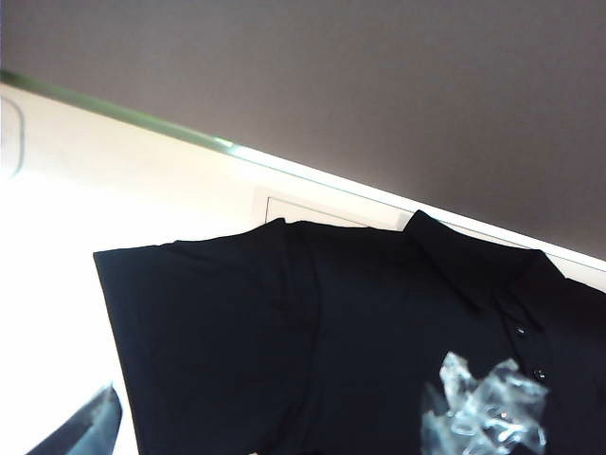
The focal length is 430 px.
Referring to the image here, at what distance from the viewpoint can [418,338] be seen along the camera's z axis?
37.1 cm

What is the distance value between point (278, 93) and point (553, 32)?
9.87 inches

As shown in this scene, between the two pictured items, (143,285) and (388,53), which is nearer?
(143,285)

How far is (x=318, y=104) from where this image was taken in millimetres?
436

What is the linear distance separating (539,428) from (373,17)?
0.373 meters

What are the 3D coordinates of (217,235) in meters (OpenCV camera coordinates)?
(-0.081, 0.006, 0.373)

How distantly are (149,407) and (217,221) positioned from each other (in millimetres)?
169

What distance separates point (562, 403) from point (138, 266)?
37.5cm

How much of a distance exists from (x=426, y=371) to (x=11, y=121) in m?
0.412

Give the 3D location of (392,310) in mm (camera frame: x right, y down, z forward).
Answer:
(72, 73, 382)

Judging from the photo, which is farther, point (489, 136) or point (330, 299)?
point (489, 136)

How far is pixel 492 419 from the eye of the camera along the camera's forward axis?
13.53 inches

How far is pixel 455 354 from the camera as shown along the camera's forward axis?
375mm

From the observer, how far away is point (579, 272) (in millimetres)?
543

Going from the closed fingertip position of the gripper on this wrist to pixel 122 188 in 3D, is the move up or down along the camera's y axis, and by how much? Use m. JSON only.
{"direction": "up", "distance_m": 0.073}

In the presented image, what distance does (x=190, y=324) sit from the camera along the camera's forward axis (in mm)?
306

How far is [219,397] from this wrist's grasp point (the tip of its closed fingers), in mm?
202

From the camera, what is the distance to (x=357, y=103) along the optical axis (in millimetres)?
434

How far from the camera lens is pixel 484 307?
42.1cm

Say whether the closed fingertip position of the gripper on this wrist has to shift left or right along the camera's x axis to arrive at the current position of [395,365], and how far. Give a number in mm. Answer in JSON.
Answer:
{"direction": "right", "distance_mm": 76}

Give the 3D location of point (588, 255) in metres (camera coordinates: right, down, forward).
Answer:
(0.366, 0.035, 0.571)

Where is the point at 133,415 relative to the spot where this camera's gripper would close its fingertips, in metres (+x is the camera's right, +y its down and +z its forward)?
(-0.095, 0.072, 0.160)

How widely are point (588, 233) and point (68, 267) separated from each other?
0.570 meters

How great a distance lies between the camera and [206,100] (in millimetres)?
432
